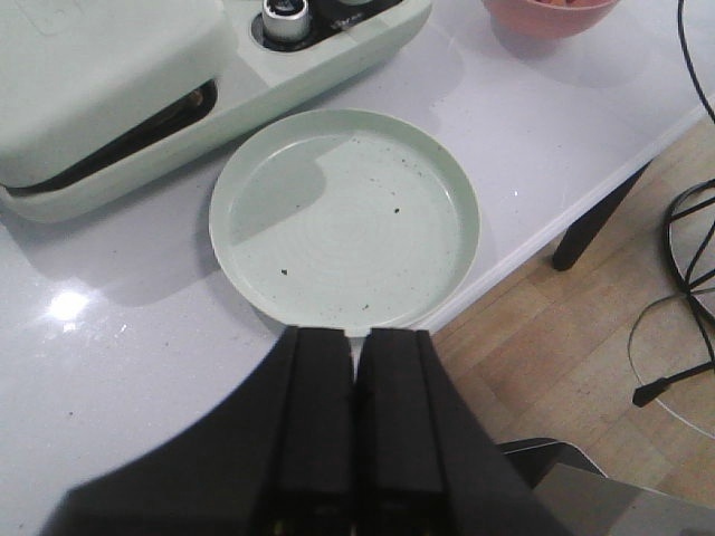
In this picture, how far from the camera is the point at (598, 96)?
47.0 centimeters
I need the actual distance from the point at (13, 266) to the point at (130, 40), not the on-screen one.
16.8 centimeters
What is the Euclidean distance between the point at (598, 96) and the point at (254, 137)?
29.3 centimeters
Say the depth of the point at (254, 137).
39.2 centimeters
Report the depth value at the point at (308, 101).
44.2 centimeters
Estimate the camera's range to the point at (130, 40).
30.4 centimeters
